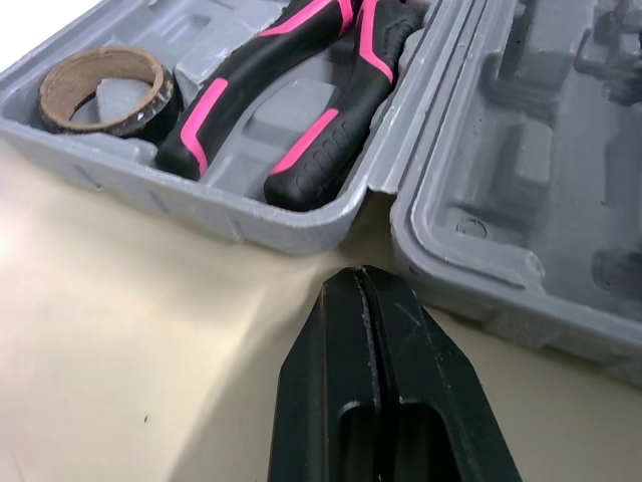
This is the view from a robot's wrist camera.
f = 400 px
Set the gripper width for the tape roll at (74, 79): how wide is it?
39 millimeters
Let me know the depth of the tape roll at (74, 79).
122 millimeters
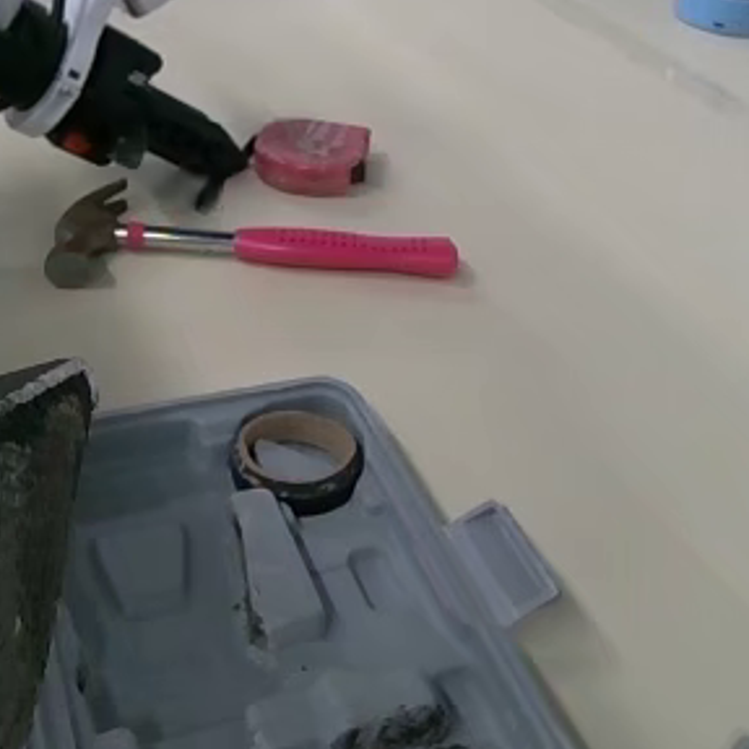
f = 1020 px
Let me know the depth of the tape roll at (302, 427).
349 millimeters
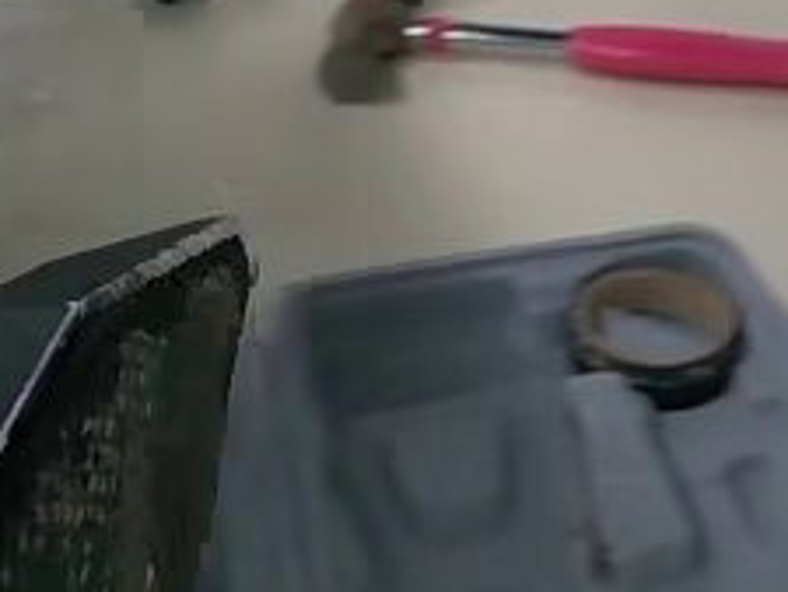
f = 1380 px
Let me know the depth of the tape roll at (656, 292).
339 millimeters
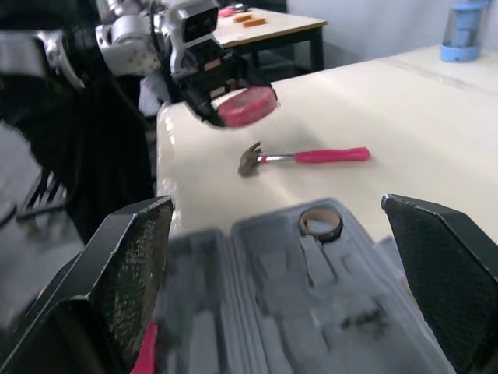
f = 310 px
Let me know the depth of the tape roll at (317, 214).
316 millimeters
